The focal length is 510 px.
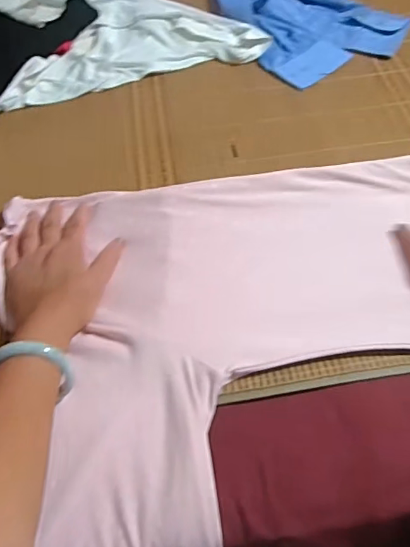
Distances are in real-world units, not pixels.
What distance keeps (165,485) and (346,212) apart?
0.335 metres

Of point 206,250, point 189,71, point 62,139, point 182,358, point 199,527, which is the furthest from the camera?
point 189,71

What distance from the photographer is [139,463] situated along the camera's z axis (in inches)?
17.36

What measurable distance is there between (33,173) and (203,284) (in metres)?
0.281

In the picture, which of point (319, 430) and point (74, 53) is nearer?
point (319, 430)

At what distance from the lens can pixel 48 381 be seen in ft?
1.370

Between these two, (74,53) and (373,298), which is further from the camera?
(74,53)

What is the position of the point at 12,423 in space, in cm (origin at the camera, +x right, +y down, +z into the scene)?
(-13.8, 10.6, 37.2)

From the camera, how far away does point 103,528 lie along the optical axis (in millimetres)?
424

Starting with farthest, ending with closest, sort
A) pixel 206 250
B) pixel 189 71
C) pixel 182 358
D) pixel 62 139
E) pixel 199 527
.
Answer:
pixel 189 71 → pixel 62 139 → pixel 206 250 → pixel 182 358 → pixel 199 527

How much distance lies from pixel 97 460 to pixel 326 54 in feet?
2.091

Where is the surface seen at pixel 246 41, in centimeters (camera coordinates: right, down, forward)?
(6.2, -35.2, 74.2)

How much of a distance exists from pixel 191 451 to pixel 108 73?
0.546 metres

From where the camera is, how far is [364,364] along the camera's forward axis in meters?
0.482

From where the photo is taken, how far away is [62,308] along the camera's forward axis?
48.6 cm

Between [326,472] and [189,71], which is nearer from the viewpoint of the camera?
[326,472]

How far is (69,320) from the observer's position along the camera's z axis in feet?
1.594

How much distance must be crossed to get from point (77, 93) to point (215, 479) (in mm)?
555

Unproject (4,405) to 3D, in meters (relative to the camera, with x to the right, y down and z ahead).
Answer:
(-0.148, 0.096, 0.381)

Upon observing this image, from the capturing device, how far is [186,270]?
52.1 centimetres

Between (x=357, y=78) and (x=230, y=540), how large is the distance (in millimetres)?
609

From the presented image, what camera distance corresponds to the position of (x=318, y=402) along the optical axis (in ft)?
1.522

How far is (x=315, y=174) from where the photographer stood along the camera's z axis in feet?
1.913
